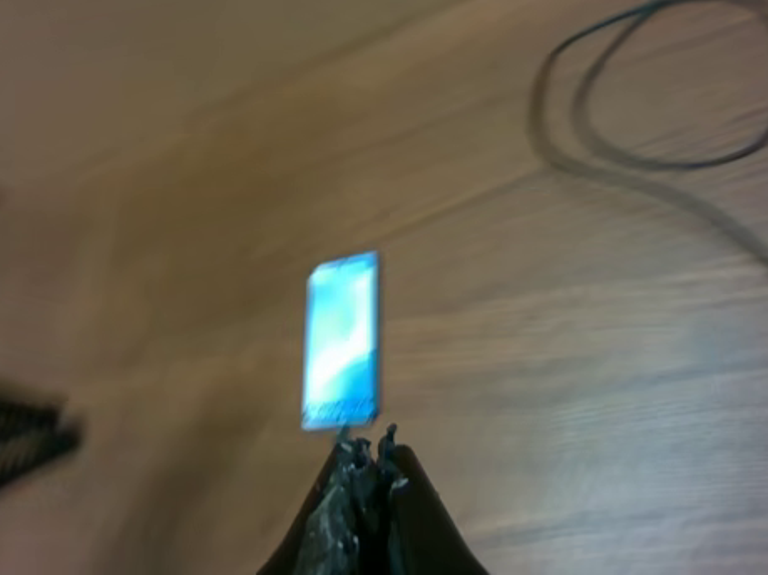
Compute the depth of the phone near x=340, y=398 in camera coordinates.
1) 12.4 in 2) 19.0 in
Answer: 2
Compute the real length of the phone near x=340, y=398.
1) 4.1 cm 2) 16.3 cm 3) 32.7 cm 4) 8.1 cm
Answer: 2
